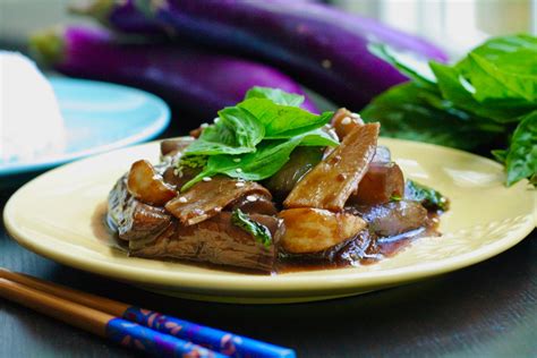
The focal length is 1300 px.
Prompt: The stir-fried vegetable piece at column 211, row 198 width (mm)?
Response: 17 mm

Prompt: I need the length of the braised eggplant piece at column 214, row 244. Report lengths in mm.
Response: 62 mm

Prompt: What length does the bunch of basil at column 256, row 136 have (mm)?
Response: 74 mm

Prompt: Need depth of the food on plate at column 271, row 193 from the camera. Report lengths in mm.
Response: 590 mm

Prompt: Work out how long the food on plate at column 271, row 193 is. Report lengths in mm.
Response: 146 mm

